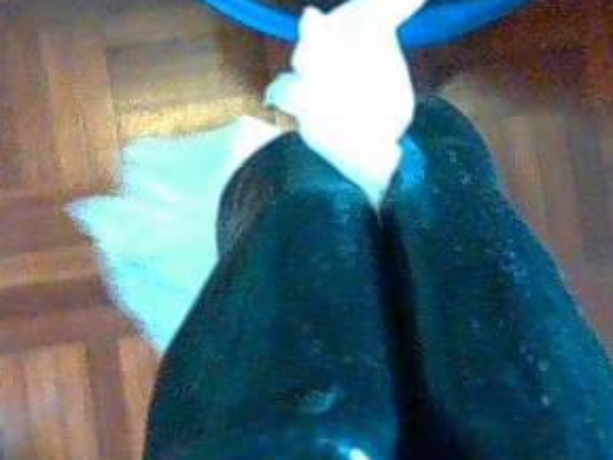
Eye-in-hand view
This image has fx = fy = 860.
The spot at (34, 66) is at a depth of 67.1 cm.
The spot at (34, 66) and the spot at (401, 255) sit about 65.6 cm from each other.
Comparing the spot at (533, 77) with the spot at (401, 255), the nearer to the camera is the spot at (401, 255).
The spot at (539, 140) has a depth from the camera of 66.0 cm.
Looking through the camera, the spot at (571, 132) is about 65.9 cm away.
